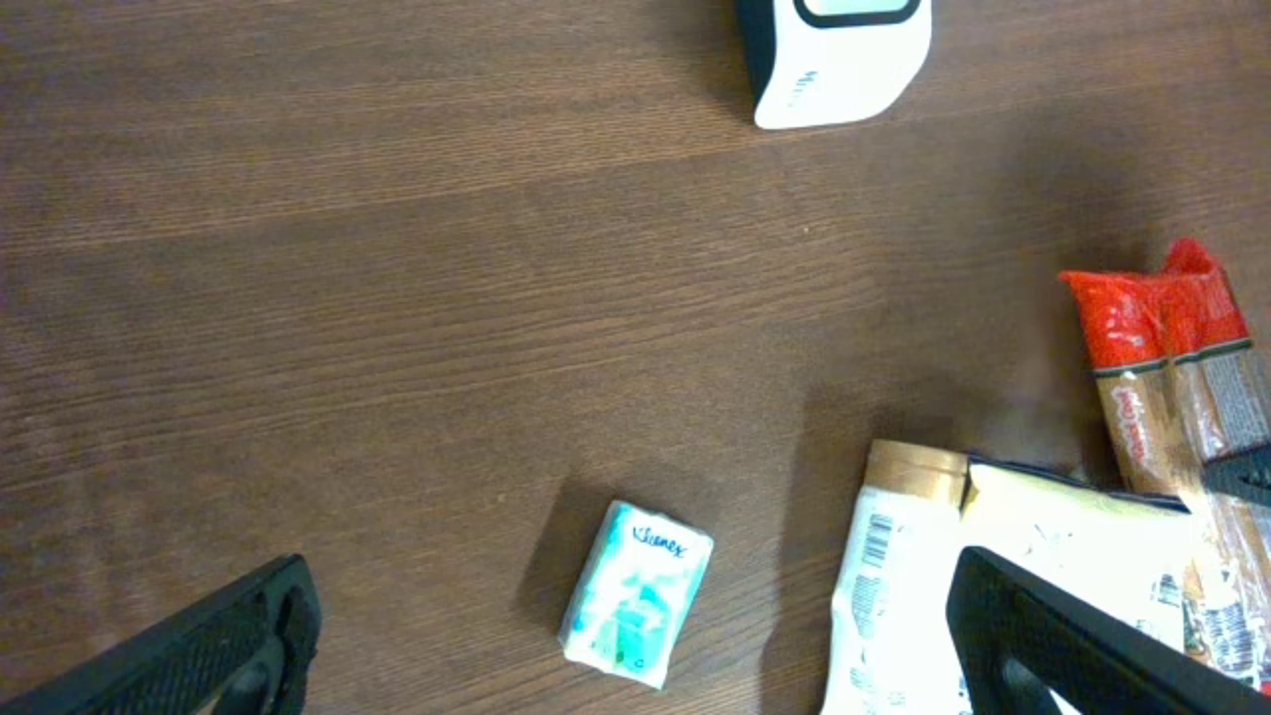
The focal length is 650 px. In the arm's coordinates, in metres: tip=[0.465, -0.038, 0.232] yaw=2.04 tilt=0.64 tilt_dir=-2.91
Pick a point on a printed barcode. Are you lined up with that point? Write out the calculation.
Printed barcode: at (880, 523)
Spot straight below the gripper: (554, 499)
Error right in the image ~ 0.168 m
Error up in the image ~ -0.011 m
Image right, in the arm's axes = (cos(yaw), sin(yaw)) = (cos(2.04), sin(2.04)) = (-0.452, 0.892)
Image up, in the arm's axes = (-sin(yaw), cos(yaw)) = (-0.892, -0.452)
Move = error right * image right + error up * image up = 0.168 * (-0.452, 0.892) + (-0.011) * (-0.892, -0.452) = (-0.066, 0.155) m
Goal = tip + move = (0.465, -0.038) + (-0.066, 0.155) = (0.399, 0.117) m
Length of the move = sqrt((-0.066)**2 + 0.155**2) = 0.168 m
Lined up (within 0.02 m)? 0.168 >= 0.02, so no
